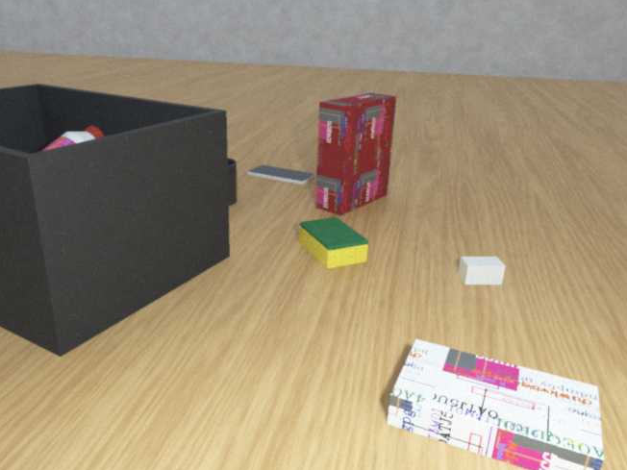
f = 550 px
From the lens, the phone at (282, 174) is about 1192mm away.
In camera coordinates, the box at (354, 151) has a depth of 972mm.
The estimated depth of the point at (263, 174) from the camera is 1187mm.
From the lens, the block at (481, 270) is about 764mm away.
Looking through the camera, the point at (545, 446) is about 455mm away.
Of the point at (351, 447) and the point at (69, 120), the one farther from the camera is the point at (69, 120).
